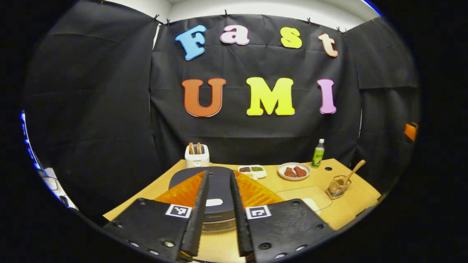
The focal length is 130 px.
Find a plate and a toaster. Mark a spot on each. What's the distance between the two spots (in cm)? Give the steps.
Plate: pixel (293, 171), depth ≈ 61.1 cm
Toaster: pixel (197, 157), depth ≈ 57.3 cm
Gap in the image plane ≈ 52.8 cm
Depth gap = 61.1 − 57.3 = 3.8 cm
Total distance = √(gap in the image plane² + depth gap²) = √(52.8² + 3.8²) = 52.9 cm
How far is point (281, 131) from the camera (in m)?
0.81
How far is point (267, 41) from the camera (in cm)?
78.4
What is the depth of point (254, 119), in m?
0.83
